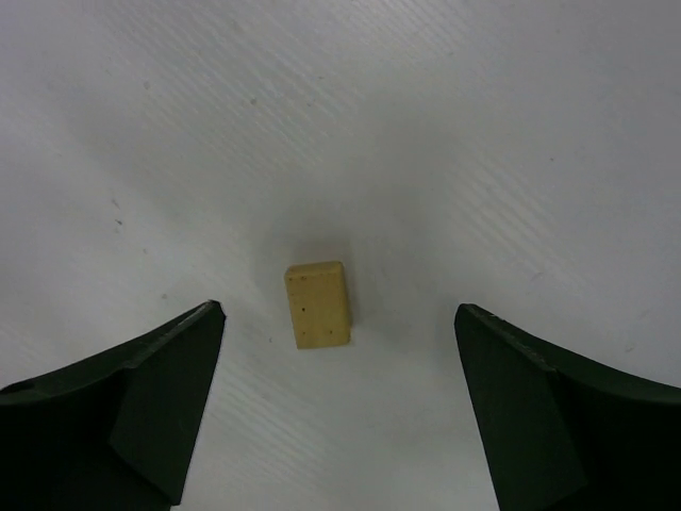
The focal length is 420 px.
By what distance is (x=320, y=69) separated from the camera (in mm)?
145

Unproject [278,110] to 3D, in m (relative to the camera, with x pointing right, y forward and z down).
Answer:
(-0.021, 0.149, -0.051)

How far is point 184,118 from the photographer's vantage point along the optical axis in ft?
0.497

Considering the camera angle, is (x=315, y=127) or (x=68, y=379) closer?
(x=68, y=379)

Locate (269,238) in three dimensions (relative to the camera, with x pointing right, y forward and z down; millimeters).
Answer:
(-26, 165, -6)

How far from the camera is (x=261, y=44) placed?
0.143 meters

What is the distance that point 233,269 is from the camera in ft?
0.556

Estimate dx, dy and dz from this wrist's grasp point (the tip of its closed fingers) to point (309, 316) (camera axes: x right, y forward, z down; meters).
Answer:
(-0.011, 0.011, 0.003)

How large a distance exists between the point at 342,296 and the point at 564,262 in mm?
88

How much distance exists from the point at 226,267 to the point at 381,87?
0.298 feet

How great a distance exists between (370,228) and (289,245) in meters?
0.032

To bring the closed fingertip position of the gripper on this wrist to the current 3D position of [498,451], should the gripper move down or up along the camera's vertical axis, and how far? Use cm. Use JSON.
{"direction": "down", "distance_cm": 3.1}

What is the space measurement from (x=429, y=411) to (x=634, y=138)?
0.444 ft

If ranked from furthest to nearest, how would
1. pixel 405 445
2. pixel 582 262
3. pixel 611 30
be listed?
pixel 405 445 > pixel 582 262 > pixel 611 30

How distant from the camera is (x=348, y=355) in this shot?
18.0cm

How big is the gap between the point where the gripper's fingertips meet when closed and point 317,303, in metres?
0.012

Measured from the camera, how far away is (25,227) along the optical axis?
167 millimetres

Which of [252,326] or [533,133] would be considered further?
[252,326]

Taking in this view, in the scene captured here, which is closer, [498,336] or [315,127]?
[498,336]

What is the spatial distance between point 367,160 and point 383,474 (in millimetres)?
148

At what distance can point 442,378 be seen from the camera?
182 mm

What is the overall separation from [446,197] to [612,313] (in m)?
0.086

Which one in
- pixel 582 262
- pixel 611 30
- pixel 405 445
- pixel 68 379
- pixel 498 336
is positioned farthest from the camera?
pixel 405 445

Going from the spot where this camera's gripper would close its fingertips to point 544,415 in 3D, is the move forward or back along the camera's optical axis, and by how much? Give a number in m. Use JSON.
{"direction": "back", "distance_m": 0.066}

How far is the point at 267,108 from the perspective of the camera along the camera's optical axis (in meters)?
0.149

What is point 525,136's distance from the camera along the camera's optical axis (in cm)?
14.9

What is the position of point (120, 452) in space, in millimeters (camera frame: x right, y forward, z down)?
(-43, 83, 40)
